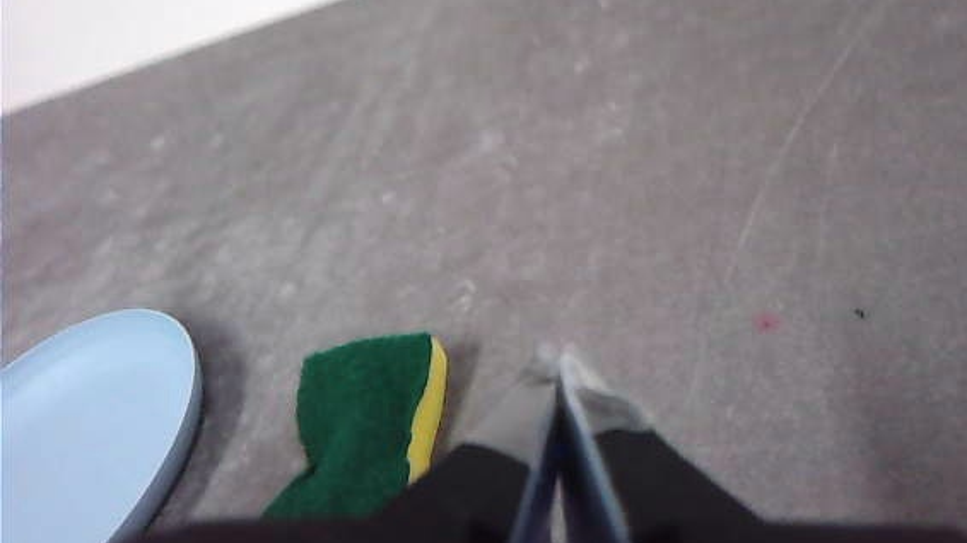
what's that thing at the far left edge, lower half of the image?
It's a pale blue, rounded plate-like item, partly cut off by the frame.
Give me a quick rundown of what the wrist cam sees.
A scuffed greyish-brown surface fills most of the view, with a pale blue plate-like item at the left edge and a green and yellow sponge-like item next to it. The gripper's blurry fingers come in from the bottom. There's a white area in the top left corner and a few small marks on the surface at right.
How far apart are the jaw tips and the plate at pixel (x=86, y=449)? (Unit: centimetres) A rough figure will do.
My estimate: 40 cm.
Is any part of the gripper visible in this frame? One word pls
Yes
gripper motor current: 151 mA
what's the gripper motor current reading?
The gripper motor current reads 151 mA.
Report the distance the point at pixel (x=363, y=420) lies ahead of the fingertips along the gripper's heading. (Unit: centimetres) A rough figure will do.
Still 17 cm.
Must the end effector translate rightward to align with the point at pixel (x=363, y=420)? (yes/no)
No.
